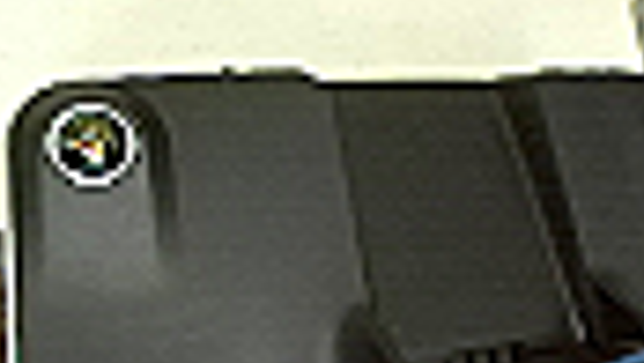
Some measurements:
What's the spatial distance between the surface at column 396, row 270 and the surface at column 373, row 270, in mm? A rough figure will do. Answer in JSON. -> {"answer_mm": 18}
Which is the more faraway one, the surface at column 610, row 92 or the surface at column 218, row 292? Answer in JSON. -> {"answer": "surface at column 610, row 92"}
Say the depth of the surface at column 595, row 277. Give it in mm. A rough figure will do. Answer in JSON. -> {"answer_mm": 523}
